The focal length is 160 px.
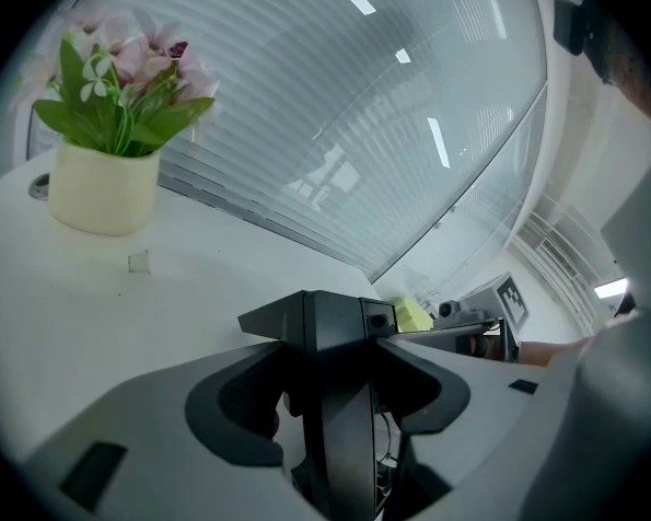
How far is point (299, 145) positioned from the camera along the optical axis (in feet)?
0.861

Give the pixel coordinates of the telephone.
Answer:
(325, 323)

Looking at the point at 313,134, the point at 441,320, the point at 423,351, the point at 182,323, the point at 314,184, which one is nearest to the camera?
the point at 423,351

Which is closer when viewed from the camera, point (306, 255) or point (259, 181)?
point (259, 181)

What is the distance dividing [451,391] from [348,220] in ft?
1.388

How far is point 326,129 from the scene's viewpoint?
10.12 inches

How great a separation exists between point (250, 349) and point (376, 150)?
0.408 meters

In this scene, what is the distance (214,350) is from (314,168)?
0.332 metres

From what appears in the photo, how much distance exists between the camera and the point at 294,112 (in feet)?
0.715

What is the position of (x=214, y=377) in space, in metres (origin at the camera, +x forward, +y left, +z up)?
(0.053, 0.046, -0.049)

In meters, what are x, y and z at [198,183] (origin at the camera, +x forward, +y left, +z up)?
(0.236, 0.225, 0.136)

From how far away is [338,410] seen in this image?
0.081 meters

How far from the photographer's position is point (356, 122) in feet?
0.854

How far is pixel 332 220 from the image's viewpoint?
41.6cm

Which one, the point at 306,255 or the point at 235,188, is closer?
the point at 235,188

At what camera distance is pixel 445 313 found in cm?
17.3

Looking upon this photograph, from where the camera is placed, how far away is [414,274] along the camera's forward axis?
81.0 centimetres

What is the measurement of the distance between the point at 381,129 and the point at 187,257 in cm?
40.8
